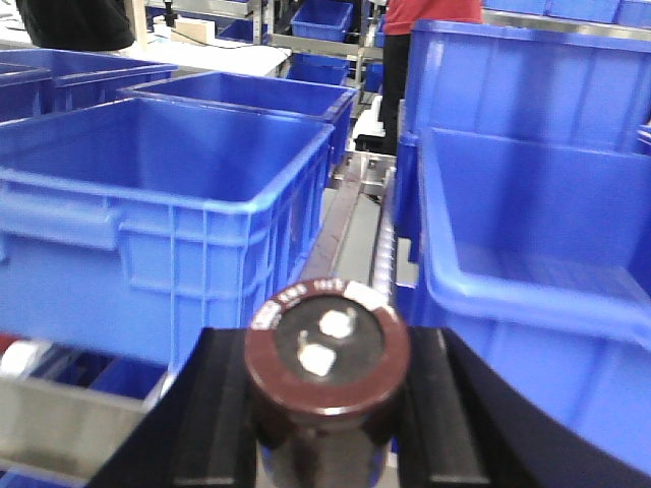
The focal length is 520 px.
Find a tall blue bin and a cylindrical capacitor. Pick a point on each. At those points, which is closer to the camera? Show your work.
Tall blue bin: pixel (534, 261), depth ≈ 70.8 cm
Cylindrical capacitor: pixel (327, 353), depth ≈ 9.1 cm
Depths: 9.1 < 70.8
Closer: cylindrical capacitor
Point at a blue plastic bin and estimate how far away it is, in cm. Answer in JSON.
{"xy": [157, 216], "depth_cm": 37.2}
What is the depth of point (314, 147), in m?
0.57
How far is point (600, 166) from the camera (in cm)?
67.9
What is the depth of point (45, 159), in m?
0.59
